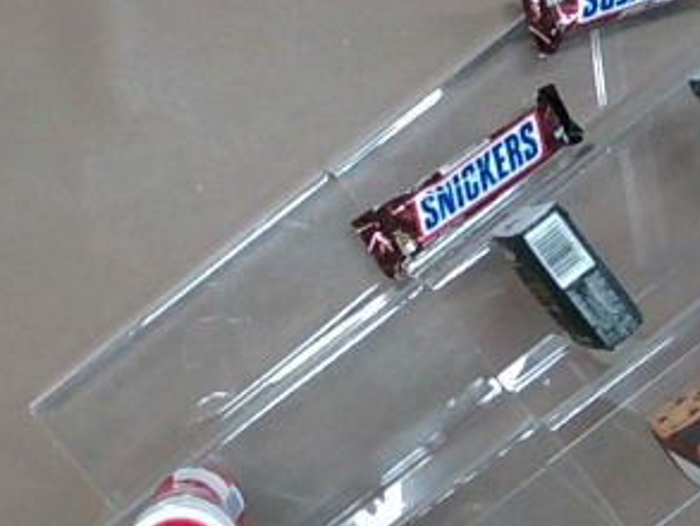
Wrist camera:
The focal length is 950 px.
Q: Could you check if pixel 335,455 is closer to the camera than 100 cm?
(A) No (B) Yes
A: (B) Yes
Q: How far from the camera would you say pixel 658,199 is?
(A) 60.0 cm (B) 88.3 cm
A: (A) 60.0 cm
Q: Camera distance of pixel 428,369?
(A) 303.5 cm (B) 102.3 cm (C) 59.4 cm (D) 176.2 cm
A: (C) 59.4 cm
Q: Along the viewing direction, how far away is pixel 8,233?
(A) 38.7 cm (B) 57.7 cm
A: (B) 57.7 cm
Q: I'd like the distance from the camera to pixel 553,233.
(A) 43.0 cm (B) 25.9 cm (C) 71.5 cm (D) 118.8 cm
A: (A) 43.0 cm
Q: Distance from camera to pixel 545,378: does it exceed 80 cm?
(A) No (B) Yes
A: (A) No
